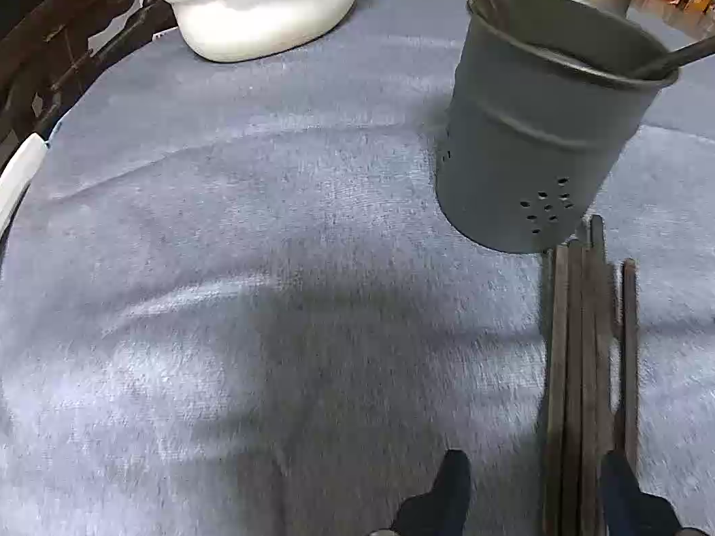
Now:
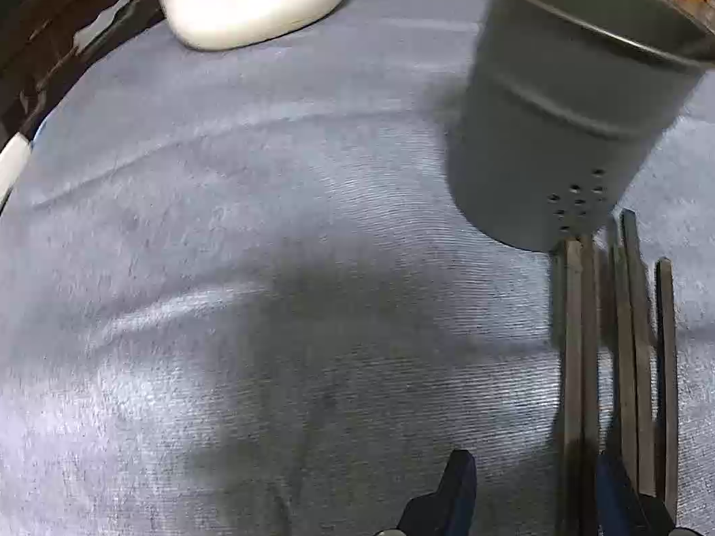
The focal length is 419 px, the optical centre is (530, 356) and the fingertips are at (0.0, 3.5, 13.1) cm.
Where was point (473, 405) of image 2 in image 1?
[451, 386]
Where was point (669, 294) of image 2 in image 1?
[632, 292]
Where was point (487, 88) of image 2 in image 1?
[466, 108]
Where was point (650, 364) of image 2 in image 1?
[612, 353]
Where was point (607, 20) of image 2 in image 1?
[573, 46]
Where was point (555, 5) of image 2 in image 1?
[519, 38]
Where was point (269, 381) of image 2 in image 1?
[272, 362]
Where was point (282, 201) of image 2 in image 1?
[287, 205]
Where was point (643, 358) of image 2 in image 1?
[604, 347]
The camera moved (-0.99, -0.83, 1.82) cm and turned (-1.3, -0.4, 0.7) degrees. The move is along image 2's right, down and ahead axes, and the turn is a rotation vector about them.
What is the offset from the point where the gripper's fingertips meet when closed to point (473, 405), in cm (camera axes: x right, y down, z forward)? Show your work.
Match in image 1: (451, 386)
Lens distortion: small
With the camera's turn undone = (451, 386) rotated by (1.3, 0.4, -0.7) degrees = (454, 377)
Parallax in y = 377 - 405 = -28 px
Pixels from centre = 377 - 356 = 21 px
Depth = (focal length × move down - pixels from centre × move ahead) / parallax = (419 × (-0.83) - 21 × 1.82) / (-28) = (-347.77 - 38.22) / (-28) = -385.99 / (-28) = 13.8 cm
Right of the camera = (x - centre x) × depth / focal length = (473 - 530) × 13.8 / 419 = -1.9 cm
Down from the camera = (y - centre y) × depth / focal length = (405 - 356) × 13.8 / 419 = 1.6 cm
Offset = (right, down, depth) - fingertips = (-1.9, 1.6, 13.8) - (0.0, 3.5, 13.1) = (-1.9, -1.9, 0.7) cm
Would the fingertips close on that exact spot? maybe
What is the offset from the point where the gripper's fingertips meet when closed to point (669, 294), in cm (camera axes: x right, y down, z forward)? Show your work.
Match in image 1: (632, 292)
Lens distortion: too large to triangulate
Depth ≈ 17.0 cm
Right of the camera ≈ 5.9 cm
Down from the camera ≈ -2.6 cm
Offset = (right, down, depth) - fingertips = (5.9, -2.6, 17.0) - (0.0, 3.5, 13.1) = (5.9, -6.1, 3.9) cm
Would the fingertips close on that exact spot? no
